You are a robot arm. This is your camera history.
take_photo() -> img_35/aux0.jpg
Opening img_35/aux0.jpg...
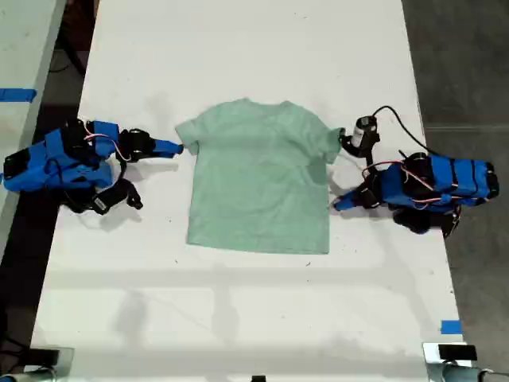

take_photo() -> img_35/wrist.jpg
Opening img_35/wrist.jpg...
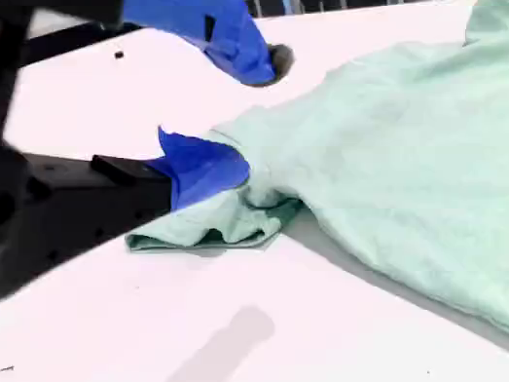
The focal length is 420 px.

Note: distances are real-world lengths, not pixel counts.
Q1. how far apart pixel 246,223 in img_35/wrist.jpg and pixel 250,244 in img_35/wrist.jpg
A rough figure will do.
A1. 1 cm.

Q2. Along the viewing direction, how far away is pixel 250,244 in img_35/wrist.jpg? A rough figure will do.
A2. 17 cm.

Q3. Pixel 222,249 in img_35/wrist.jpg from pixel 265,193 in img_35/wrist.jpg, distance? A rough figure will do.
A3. 3 cm.

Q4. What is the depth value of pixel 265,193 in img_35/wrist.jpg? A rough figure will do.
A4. 18 cm.

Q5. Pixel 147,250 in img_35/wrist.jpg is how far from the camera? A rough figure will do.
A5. 19 cm.

